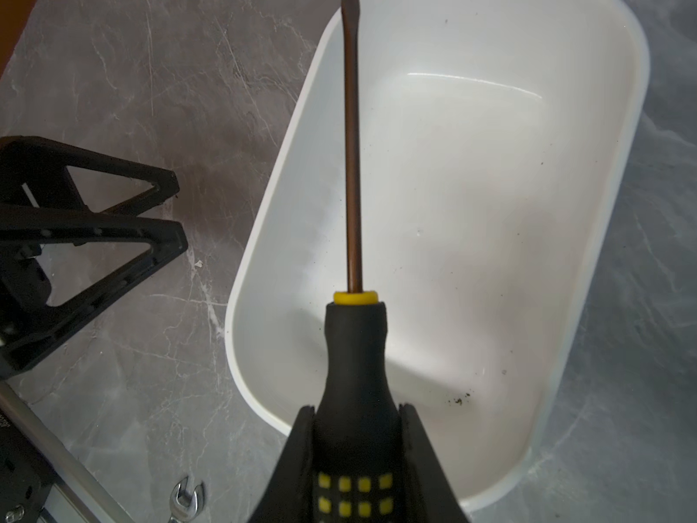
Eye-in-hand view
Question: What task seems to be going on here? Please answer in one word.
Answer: Tidying

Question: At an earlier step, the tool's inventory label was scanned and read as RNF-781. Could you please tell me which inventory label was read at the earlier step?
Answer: RNF-781

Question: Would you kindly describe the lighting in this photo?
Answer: The lighting is fairly soft and a little dim, with a gentle reflection and faint shadows visible.

Question: How far from the screwdriver at pixel 352,181 is the spot at pixel 255,355 (cm)? Tell me briefly.
Answer: Roughly 12.5 centimetres in a straight line.

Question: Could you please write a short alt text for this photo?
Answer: A gripper holds a black and yellow screwdriver over a white plastic tub on a grey marbled surface.

